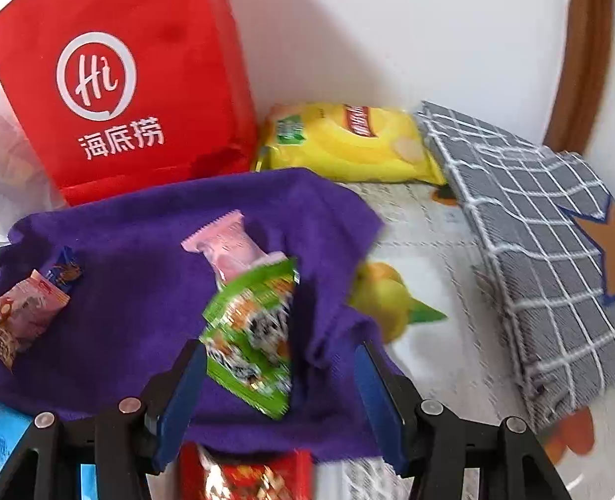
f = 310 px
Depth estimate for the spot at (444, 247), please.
24.0 centimeters
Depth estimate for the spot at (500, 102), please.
33.6 centimeters
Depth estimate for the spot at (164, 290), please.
21.8 centimeters
